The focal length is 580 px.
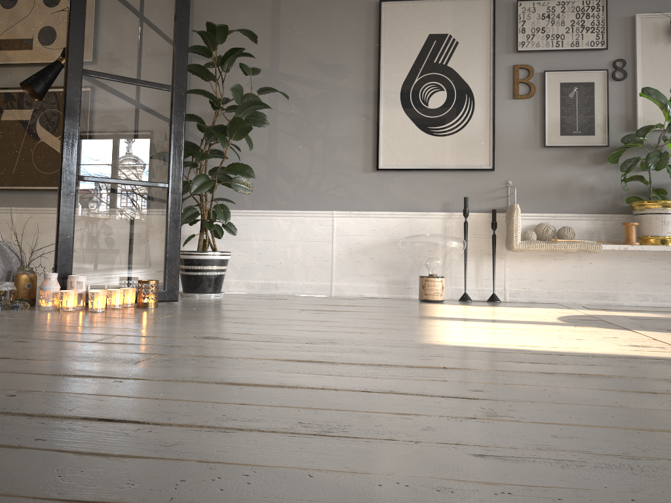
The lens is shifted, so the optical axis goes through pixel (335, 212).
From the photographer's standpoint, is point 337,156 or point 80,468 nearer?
point 80,468

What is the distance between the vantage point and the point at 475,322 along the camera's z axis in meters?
2.66

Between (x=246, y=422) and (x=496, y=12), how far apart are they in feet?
12.2

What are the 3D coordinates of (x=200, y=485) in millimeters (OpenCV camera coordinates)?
(-176, 357, 757)

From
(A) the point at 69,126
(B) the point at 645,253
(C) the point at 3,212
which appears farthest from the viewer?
(C) the point at 3,212

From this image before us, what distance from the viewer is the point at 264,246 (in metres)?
4.18

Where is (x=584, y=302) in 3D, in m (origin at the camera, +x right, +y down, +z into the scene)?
(1.64, 0.60, 3.82)

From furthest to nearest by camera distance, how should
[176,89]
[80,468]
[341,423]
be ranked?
[176,89] > [341,423] > [80,468]

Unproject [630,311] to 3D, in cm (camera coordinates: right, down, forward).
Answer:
(173, 58, 339)

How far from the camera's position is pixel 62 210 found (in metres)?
2.92

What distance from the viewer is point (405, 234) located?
13.3ft

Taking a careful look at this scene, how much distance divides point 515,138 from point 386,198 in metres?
0.98

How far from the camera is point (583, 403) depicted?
4.05 feet

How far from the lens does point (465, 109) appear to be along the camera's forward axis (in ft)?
13.2

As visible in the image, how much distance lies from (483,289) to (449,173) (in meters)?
0.82

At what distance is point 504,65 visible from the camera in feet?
13.2

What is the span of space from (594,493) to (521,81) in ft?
11.8

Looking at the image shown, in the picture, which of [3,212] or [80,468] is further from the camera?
[3,212]

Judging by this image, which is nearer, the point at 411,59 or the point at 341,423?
the point at 341,423

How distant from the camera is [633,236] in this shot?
3.58 metres

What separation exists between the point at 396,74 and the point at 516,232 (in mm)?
1392

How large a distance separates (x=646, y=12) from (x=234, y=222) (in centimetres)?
319

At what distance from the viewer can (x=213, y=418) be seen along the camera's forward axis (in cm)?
106
